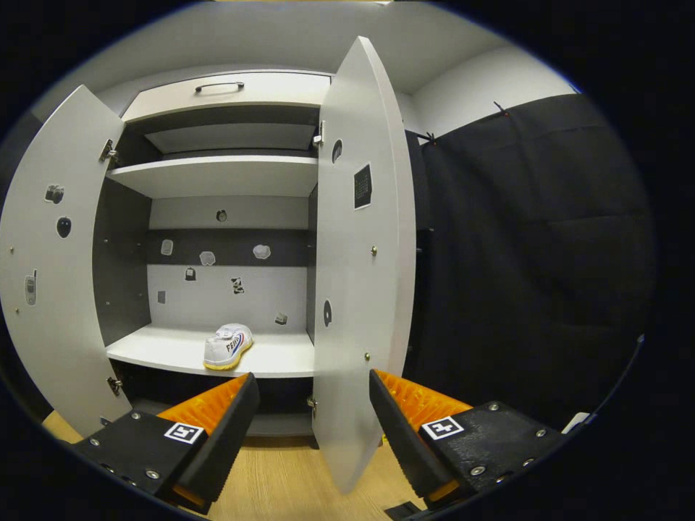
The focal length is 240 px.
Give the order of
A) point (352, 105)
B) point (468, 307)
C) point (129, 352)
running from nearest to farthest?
point (352, 105) → point (129, 352) → point (468, 307)

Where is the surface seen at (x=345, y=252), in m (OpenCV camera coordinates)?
(-0.002, -0.010, 0.243)

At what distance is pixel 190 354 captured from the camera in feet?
1.25

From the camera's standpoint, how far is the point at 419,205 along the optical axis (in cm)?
101.3

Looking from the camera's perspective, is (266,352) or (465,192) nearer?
(266,352)

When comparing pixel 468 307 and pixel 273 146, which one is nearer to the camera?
pixel 273 146

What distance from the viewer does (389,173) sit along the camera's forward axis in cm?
15.4

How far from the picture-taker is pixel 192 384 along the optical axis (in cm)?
51.2

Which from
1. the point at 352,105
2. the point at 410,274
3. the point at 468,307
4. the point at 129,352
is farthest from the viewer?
the point at 468,307

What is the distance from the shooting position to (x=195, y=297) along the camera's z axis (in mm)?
564

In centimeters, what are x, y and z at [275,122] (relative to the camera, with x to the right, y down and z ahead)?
(-15.8, -38.5, 45.0)

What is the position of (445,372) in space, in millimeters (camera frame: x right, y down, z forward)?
(439, 525, 817)

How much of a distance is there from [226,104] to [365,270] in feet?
1.59

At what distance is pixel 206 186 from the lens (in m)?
0.49

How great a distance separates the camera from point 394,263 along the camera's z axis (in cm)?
15.0

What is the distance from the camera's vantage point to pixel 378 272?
173 mm

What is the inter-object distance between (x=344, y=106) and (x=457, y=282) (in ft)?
2.75

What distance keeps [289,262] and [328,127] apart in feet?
1.46

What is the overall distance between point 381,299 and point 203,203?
0.64 metres

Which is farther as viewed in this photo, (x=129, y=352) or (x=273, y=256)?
(x=273, y=256)

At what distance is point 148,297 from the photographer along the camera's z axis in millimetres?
507

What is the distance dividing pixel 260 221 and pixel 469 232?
2.539 feet

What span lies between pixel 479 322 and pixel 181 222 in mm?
1084
